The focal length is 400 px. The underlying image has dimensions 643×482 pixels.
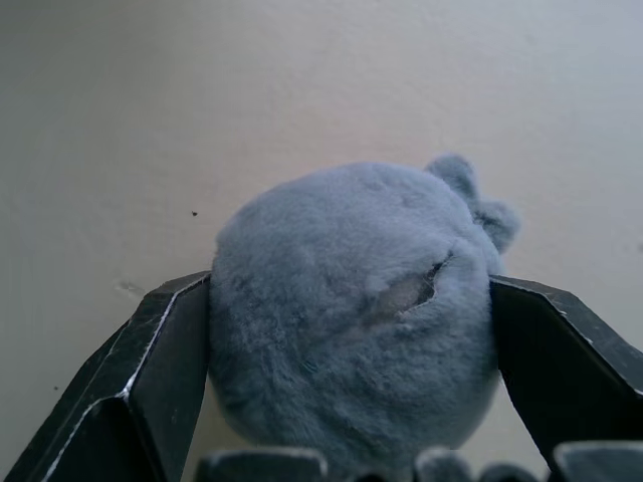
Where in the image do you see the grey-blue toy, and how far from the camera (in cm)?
(352, 312), 7.8 cm

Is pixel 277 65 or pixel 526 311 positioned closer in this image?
pixel 526 311

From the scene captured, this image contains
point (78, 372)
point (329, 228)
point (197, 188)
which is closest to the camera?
point (78, 372)

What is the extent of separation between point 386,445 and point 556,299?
1.63 inches

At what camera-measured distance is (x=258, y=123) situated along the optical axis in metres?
0.14

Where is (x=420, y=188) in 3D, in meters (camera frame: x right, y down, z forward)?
(0.025, -0.013, 0.093)

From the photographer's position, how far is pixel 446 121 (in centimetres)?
15.5

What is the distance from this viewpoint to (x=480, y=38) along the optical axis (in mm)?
165

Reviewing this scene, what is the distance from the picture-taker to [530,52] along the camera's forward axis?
0.17 metres

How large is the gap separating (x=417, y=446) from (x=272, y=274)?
4.3 cm

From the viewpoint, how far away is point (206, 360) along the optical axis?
0.09 m

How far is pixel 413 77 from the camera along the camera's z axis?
6.19 inches

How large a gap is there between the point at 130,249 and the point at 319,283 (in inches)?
3.03

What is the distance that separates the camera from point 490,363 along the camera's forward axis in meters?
0.08

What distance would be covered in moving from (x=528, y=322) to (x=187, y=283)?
0.07 meters

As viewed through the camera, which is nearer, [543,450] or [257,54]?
[543,450]

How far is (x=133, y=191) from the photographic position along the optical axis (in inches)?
5.21

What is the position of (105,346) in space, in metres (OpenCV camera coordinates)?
(-0.034, 0.017, 0.064)
